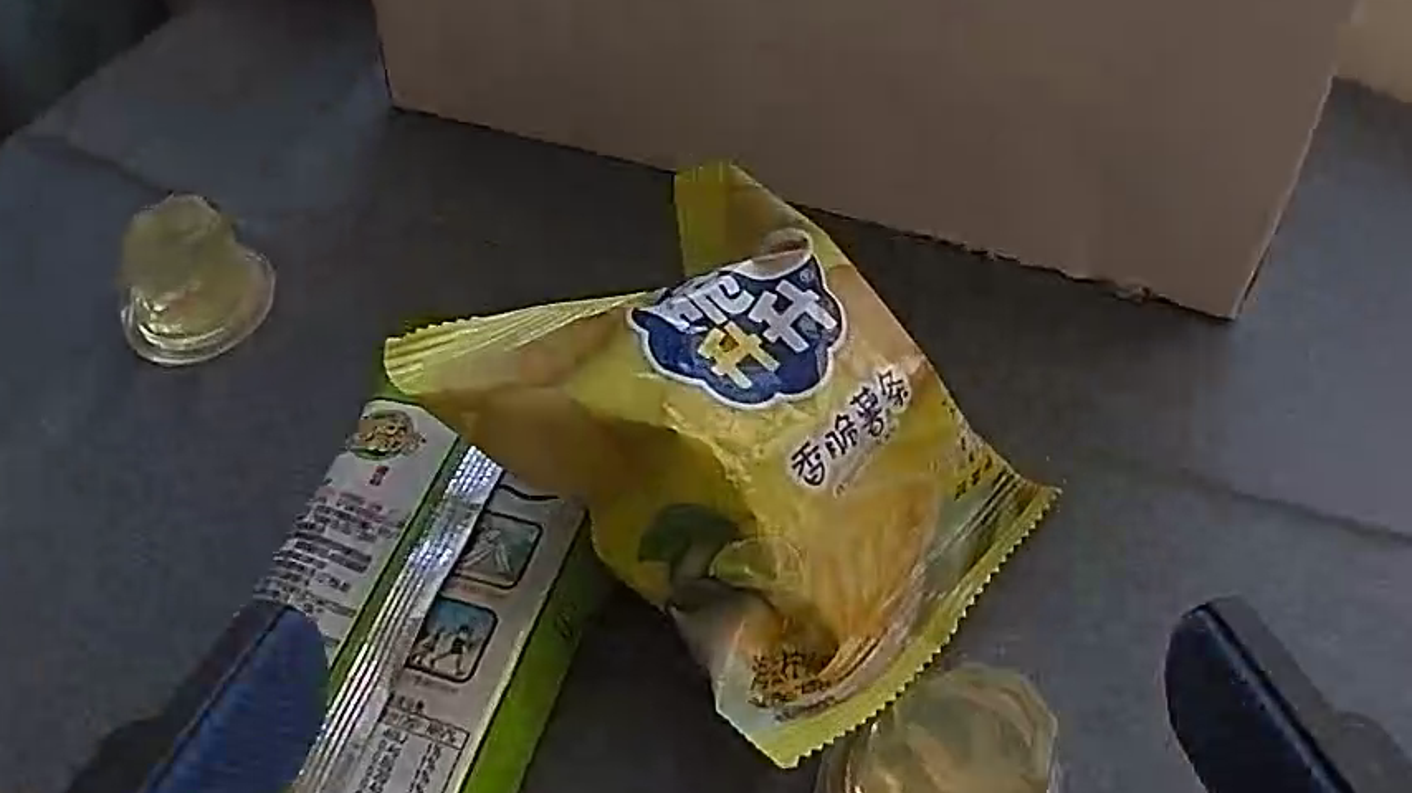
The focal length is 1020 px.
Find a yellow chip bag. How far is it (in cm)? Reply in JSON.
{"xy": [758, 451], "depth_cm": 16.6}
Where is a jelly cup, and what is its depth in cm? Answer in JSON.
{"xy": [939, 774], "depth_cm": 16.3}
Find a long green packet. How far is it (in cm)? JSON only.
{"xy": [410, 666], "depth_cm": 17.5}
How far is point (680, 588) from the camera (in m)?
0.171
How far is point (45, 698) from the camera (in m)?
0.175
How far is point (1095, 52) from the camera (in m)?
0.230
